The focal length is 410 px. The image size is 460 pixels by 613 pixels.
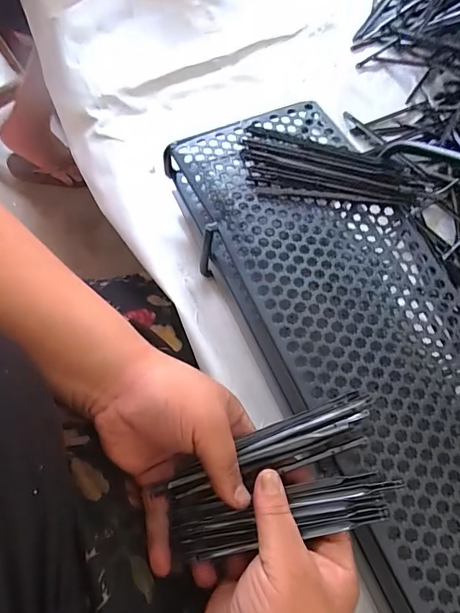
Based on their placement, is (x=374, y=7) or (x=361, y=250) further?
(x=374, y=7)

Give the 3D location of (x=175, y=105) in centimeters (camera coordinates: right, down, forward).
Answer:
(-6.4, -23.1, 51.0)

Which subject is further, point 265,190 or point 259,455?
point 265,190

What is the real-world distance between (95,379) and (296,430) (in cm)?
13.2

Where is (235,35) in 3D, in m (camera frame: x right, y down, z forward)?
(0.006, -0.331, 0.549)

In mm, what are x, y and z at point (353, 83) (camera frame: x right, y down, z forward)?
(148, -264, 531)

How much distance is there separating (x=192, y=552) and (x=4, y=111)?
110.6cm

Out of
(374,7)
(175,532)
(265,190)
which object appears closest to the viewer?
(175,532)

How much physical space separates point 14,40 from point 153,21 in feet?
2.419

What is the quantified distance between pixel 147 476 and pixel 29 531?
103mm

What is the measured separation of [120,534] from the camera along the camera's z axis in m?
0.242

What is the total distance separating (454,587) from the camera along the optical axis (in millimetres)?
226

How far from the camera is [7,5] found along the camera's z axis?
72.9cm

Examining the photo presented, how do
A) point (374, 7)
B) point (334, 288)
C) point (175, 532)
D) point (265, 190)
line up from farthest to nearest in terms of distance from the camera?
point (374, 7)
point (265, 190)
point (334, 288)
point (175, 532)

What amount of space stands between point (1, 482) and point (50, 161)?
3.393 feet

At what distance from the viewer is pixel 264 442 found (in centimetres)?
26.3

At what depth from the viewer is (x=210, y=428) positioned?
233mm

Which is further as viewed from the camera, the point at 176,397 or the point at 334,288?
the point at 334,288

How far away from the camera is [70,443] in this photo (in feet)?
0.832

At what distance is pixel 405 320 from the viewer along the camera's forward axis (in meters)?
0.300

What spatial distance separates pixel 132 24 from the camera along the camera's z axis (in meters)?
0.550

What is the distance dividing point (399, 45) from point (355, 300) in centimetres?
40.8

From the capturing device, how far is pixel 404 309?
0.995 feet
